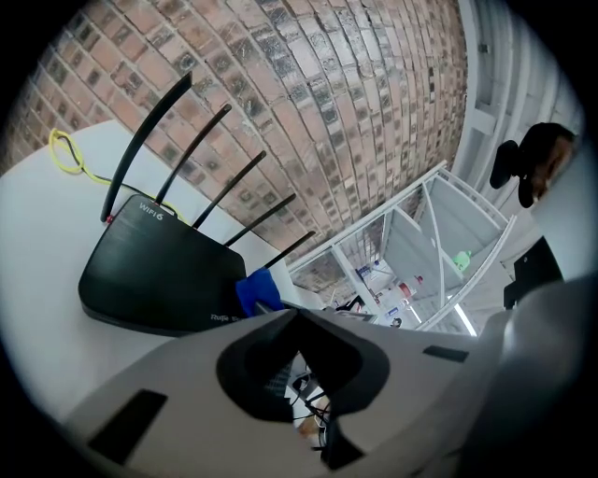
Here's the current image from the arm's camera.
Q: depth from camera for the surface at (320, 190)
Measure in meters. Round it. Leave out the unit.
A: 0.55
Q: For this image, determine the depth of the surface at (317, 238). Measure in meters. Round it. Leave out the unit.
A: 0.78
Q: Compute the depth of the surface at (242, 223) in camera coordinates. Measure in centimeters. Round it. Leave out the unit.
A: 52
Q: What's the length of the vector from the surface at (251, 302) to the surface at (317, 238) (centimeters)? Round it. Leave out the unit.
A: 59
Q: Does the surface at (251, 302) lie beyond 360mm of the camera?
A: No
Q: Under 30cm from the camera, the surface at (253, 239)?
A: No
